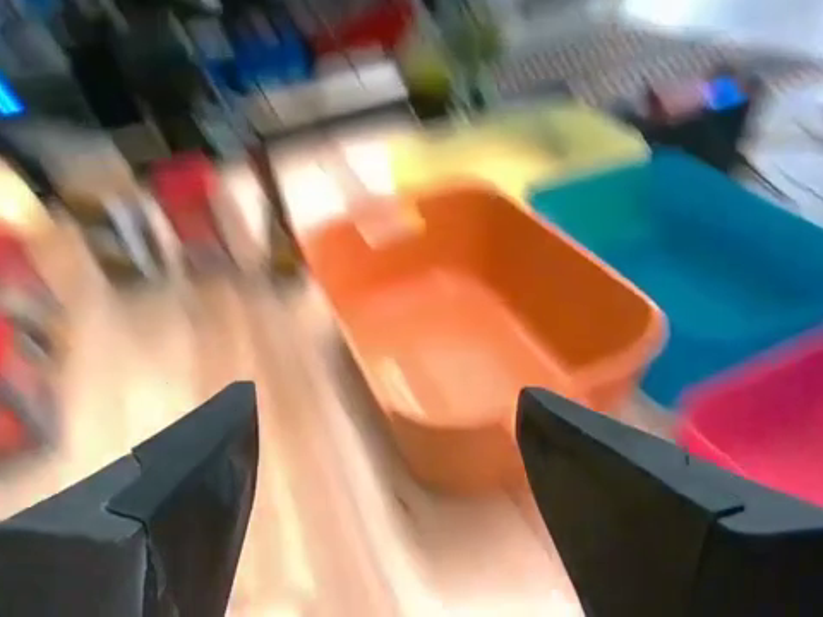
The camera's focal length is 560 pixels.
**Tell me the gap between the fingertips and the blue tray located at [750, 275]. Give it in centimetres. No need to be exact.**
37 cm

